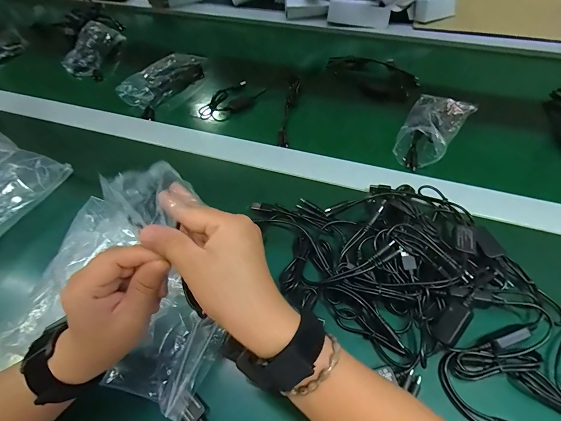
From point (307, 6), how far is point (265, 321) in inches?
29.96

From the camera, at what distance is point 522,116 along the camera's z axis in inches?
25.22

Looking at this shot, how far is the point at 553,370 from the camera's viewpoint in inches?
11.96

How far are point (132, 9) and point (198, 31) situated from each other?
195mm

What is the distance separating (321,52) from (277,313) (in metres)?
0.78

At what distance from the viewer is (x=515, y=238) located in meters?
0.39

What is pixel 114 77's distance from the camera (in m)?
0.66

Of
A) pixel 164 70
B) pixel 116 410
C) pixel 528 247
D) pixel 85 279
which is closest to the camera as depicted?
pixel 85 279

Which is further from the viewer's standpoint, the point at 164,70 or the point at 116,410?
the point at 164,70

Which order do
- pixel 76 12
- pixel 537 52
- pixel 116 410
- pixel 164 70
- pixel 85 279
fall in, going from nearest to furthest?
pixel 85 279 < pixel 116 410 < pixel 164 70 < pixel 537 52 < pixel 76 12

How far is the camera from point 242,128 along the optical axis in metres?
0.61

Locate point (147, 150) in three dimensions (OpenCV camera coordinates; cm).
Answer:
(-22.8, -10.3, 53.6)

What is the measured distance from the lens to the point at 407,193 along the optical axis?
42.6 centimetres

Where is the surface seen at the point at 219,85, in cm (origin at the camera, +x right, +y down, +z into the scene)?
(-13.3, -27.2, 68.1)

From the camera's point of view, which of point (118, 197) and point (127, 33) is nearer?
point (118, 197)

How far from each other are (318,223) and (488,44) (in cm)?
63.6

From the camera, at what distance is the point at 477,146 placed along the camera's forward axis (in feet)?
2.24

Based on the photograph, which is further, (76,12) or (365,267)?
(76,12)

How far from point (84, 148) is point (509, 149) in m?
0.87

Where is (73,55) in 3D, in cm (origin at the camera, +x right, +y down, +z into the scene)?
(-42.0, -31.5, 63.6)

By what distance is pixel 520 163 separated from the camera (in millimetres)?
675

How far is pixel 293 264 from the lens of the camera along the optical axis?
37.1 centimetres

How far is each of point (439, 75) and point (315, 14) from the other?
39.9cm
